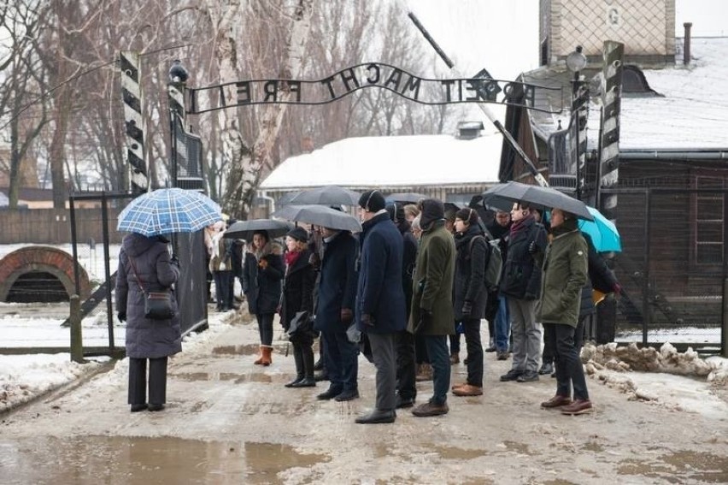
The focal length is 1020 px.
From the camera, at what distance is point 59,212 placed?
4678 centimetres

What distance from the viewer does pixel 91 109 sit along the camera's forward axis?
1630 inches

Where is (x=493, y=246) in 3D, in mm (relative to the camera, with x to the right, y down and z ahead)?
(1355, 45, 10648)

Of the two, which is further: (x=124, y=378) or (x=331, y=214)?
(x=124, y=378)

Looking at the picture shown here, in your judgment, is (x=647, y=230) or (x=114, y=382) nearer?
(x=114, y=382)

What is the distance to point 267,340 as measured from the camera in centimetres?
1180

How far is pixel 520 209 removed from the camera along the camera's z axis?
1029cm

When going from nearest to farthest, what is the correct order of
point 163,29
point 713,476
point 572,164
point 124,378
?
point 713,476, point 124,378, point 572,164, point 163,29

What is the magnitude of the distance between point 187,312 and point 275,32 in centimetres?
1185

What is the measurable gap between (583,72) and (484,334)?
33.5ft

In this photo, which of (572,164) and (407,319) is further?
(572,164)

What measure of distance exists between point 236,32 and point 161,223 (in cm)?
1365

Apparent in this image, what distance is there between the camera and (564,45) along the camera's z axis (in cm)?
2531

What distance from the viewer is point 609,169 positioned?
13.6 m

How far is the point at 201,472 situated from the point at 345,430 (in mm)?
1596

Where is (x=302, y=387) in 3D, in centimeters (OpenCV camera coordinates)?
(-63, 146, 1030)

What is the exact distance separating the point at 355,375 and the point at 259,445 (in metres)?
2.04

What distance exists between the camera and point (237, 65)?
856 inches

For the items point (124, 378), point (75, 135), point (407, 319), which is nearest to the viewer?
point (407, 319)

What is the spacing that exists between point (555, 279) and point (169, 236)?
5828 mm

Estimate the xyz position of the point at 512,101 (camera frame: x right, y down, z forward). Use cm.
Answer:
(230, -219, 1580)

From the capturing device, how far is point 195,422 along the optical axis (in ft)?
27.7

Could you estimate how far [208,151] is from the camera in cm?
4528
